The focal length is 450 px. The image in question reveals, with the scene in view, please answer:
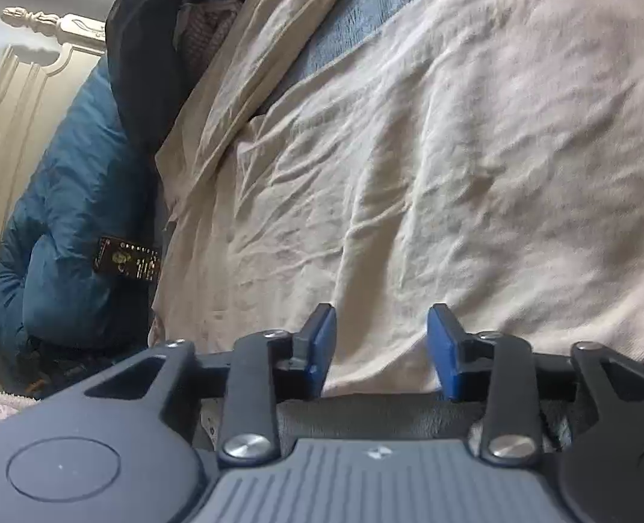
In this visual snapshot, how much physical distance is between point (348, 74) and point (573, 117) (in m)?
0.186

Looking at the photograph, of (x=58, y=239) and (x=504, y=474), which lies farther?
(x=58, y=239)

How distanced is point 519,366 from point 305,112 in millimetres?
288

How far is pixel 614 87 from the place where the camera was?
0.120 meters

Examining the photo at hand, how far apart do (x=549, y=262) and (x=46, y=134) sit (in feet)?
5.585

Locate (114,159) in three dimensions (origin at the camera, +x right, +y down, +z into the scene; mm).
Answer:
(-491, -224, 950)

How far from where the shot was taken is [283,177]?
0.356 meters

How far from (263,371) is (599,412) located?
60 mm

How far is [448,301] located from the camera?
7.29 inches

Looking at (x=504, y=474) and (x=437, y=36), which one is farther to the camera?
(x=437, y=36)

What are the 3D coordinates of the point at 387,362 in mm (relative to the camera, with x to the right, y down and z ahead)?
(30, 49, 211)

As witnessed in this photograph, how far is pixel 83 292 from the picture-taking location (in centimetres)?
85.8

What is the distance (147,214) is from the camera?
3.297ft

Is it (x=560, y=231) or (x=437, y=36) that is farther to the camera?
(x=437, y=36)

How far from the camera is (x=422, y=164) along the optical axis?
211mm

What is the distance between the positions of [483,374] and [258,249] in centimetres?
31.0

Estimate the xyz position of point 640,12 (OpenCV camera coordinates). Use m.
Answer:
(0.109, -0.086, 0.109)

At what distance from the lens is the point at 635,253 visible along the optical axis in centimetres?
11.4

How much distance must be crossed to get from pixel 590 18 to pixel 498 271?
0.107 meters

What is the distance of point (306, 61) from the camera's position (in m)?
0.365

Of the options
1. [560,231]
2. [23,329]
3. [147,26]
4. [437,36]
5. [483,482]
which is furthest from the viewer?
[23,329]

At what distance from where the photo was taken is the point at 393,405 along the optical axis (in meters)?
0.214

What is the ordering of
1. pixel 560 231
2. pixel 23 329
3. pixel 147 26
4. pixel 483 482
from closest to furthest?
pixel 483 482 < pixel 560 231 < pixel 147 26 < pixel 23 329
